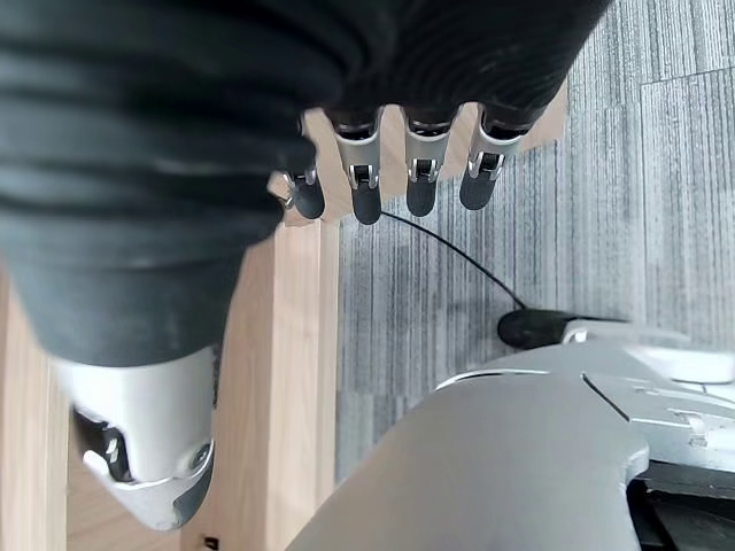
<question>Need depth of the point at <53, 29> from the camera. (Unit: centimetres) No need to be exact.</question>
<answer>4 cm</answer>
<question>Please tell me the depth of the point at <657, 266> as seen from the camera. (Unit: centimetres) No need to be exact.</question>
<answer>51 cm</answer>
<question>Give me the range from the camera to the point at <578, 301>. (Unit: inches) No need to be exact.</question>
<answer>22 in</answer>
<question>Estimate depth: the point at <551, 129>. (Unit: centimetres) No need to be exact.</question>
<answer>50 cm</answer>
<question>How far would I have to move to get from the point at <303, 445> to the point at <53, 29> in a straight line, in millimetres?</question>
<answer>710 mm</answer>
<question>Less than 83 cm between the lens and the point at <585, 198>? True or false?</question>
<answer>true</answer>
